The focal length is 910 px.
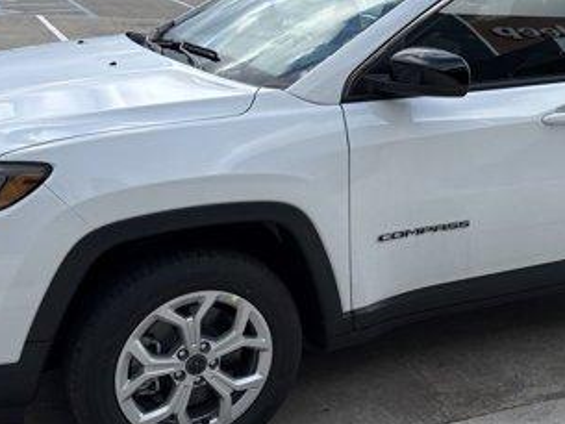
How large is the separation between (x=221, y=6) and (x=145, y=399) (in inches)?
73.1

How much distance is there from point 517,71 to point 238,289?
137 centimetres

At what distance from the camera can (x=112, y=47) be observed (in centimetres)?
382

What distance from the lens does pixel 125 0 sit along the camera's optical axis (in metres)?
19.6

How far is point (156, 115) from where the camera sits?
9.21 ft

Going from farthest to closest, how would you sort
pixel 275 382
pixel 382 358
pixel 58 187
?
pixel 382 358, pixel 275 382, pixel 58 187

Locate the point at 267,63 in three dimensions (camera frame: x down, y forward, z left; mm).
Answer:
(-531, 3248, 52)

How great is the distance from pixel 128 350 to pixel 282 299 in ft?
1.71

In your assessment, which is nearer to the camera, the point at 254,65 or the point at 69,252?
the point at 69,252

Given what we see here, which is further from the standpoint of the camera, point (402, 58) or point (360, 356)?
point (360, 356)

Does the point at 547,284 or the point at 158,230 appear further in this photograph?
the point at 547,284

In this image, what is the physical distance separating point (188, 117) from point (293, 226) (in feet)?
1.60

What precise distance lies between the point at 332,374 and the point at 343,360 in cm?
14

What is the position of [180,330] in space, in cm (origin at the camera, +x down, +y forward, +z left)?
(38, 294, 32)

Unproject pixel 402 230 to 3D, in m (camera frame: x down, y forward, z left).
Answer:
(0.07, 3.17, -0.42)

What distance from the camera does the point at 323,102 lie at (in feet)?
9.81

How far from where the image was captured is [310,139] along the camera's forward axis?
2927 millimetres

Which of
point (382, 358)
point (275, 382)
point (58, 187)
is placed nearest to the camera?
point (58, 187)

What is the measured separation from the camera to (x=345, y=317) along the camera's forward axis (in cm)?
319

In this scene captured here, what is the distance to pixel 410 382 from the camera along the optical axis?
374cm

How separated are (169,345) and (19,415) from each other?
1.61 ft

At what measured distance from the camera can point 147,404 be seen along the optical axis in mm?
3037

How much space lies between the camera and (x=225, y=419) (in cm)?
312
